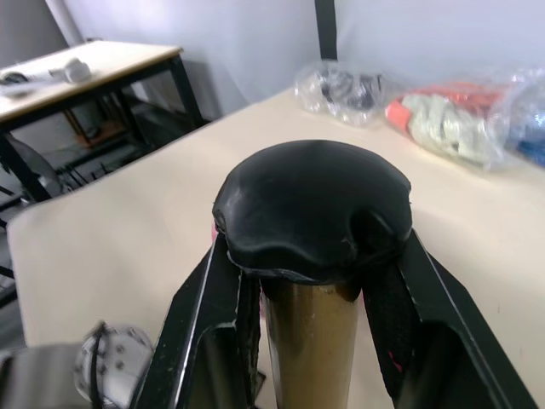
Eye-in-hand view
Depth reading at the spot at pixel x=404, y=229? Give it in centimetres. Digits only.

6.5

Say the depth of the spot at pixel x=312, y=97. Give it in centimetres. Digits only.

73.3

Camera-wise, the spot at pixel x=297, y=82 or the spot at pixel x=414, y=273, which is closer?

spot at pixel x=414, y=273

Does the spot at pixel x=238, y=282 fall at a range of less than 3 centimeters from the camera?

Nope

